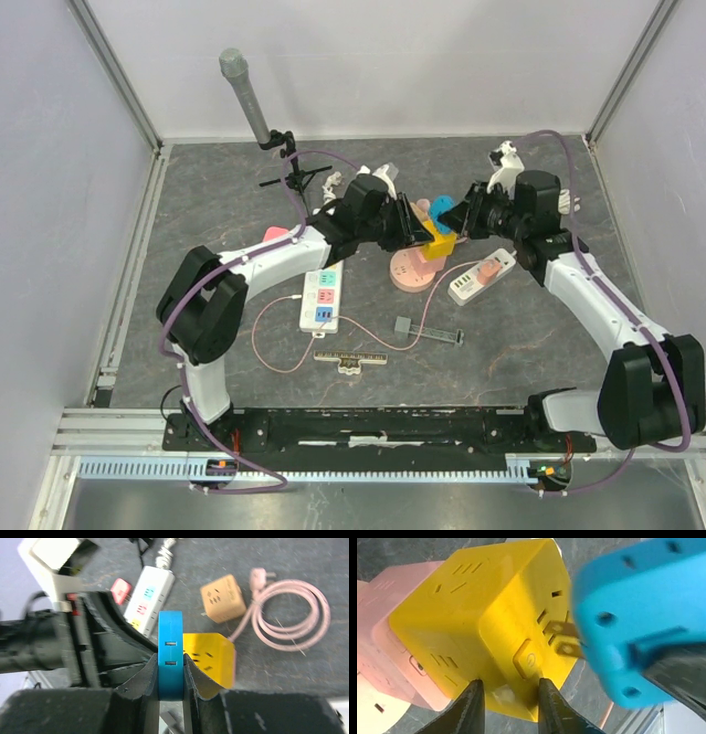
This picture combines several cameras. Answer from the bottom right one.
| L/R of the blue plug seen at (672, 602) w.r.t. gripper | right |
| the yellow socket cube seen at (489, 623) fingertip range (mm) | 36 |
